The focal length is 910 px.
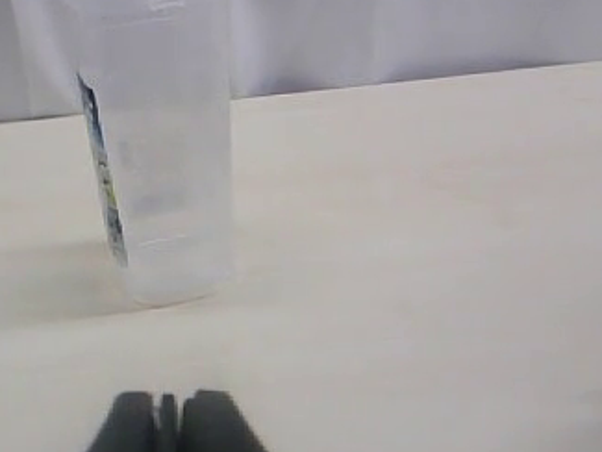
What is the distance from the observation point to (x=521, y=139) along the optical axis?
619 mm

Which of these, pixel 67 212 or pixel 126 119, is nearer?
pixel 126 119

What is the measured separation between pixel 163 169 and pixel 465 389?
0.17 meters

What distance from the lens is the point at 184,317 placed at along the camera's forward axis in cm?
45.0

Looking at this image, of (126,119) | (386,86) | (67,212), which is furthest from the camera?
(386,86)

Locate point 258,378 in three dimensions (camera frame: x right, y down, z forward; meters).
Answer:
(-0.019, 0.069, 0.410)

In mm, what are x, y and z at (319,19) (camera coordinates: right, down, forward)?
(12, -149, 675)

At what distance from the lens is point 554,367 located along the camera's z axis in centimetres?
41.9

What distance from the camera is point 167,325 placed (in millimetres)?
445

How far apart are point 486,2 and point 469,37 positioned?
27 mm

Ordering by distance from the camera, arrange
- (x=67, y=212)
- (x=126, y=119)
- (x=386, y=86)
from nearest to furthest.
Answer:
1. (x=126, y=119)
2. (x=67, y=212)
3. (x=386, y=86)

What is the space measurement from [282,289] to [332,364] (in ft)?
0.21

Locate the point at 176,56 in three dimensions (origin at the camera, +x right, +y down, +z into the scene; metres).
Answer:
(-0.054, -0.074, 0.395)

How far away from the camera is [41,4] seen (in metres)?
0.61

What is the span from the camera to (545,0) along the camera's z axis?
71.0 centimetres

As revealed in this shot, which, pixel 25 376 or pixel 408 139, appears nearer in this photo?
pixel 25 376

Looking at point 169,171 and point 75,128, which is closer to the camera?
point 169,171

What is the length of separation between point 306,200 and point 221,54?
15.8cm

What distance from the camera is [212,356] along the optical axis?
0.42m

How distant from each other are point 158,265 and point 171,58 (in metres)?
0.11

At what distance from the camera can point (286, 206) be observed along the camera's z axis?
54.6 cm

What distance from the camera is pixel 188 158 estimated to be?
0.43 metres

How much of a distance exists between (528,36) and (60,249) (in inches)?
15.89
